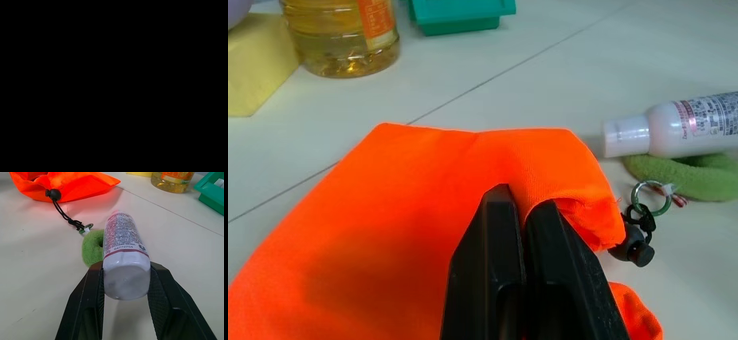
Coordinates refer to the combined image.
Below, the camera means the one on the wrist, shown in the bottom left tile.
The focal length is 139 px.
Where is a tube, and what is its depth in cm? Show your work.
Location: (122, 242)
Endpoints: (103, 256), (148, 256)
Size in pixels = 148 - 103 = 45 px
Real size ≈ 2.8 cm
Depth = focal length * real size / size in pixels = 139 * 2.8 / 45 = 8.6 cm
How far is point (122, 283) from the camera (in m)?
0.083
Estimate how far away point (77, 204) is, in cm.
23.6
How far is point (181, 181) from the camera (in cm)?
33.0
